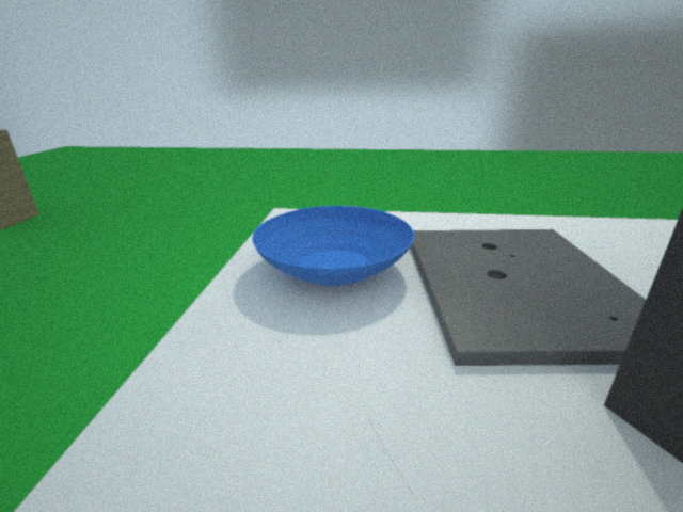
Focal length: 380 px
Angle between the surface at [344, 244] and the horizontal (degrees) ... 33
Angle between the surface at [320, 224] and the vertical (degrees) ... 45
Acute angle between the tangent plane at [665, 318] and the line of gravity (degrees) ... 0
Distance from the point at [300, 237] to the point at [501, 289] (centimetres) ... 19.0
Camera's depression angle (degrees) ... 26
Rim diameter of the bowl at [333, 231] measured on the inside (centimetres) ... 13.8
